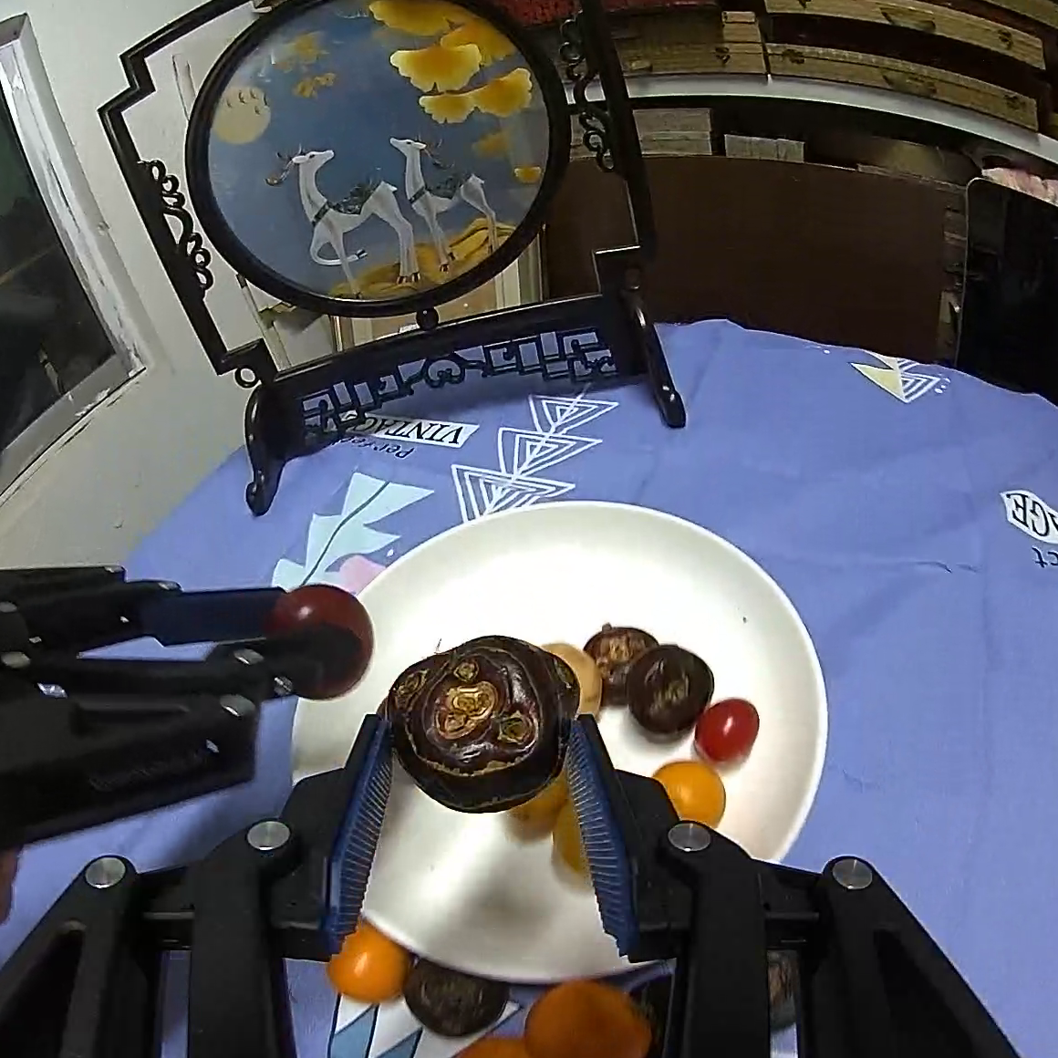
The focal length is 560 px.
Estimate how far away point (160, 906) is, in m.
0.06
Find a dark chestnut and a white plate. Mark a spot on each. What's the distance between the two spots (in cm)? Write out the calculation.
Dark chestnut: pixel (668, 685), depth ≈ 23.3 cm
White plate: pixel (470, 895), depth ≈ 21.7 cm
Difference in the image plane ≈ 12.5 cm
Depth difference = 23.3 - 21.7 = 1.6 cm
Straight-line distance = sqrt(difference in the image plane^2 + depth difference^2) = sqrt(12.5^2 + 1.6^2) = 12.6 cm
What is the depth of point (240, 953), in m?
0.05
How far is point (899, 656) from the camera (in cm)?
23.6
